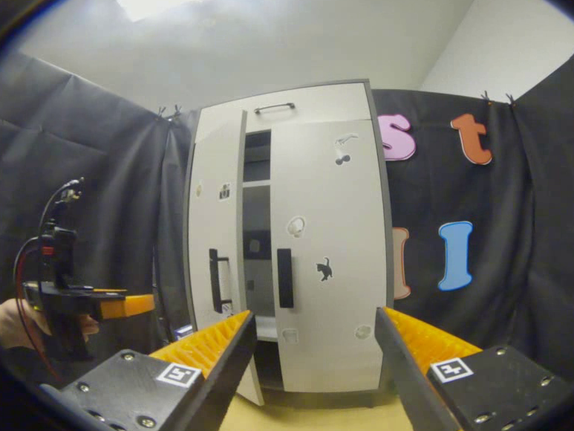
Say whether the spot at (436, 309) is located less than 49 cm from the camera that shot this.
Nope
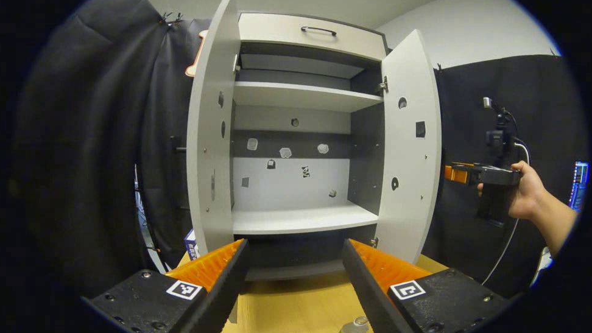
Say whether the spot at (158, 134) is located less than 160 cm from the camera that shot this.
Yep
